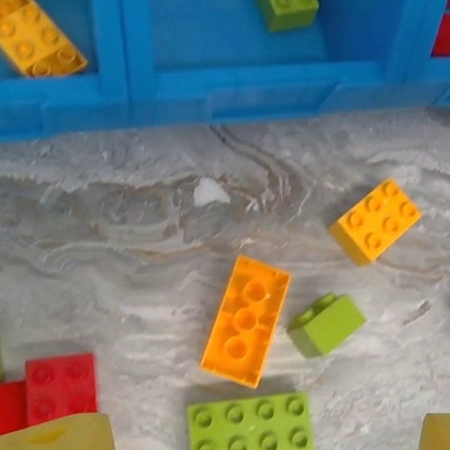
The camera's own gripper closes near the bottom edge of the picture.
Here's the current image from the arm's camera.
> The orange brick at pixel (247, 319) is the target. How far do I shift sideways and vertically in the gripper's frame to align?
left: 0.9 centimeters, then down: 7.5 centimeters
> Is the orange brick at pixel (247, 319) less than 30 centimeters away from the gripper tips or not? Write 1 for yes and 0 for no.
1
